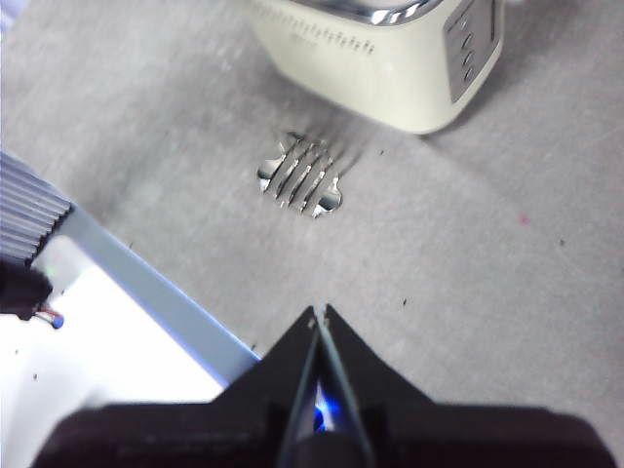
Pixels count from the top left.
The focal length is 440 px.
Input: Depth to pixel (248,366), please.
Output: 45.8 centimetres
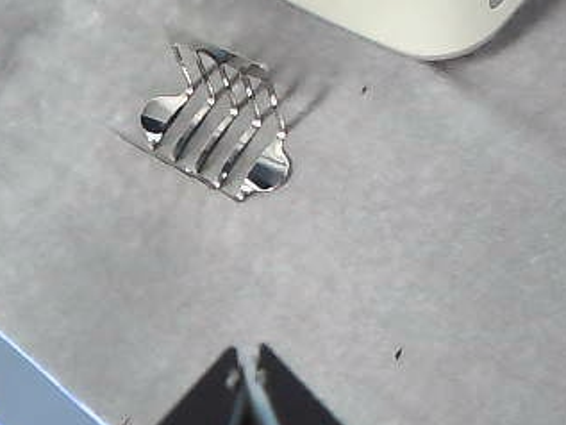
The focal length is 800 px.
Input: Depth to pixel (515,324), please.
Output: 42.2 centimetres
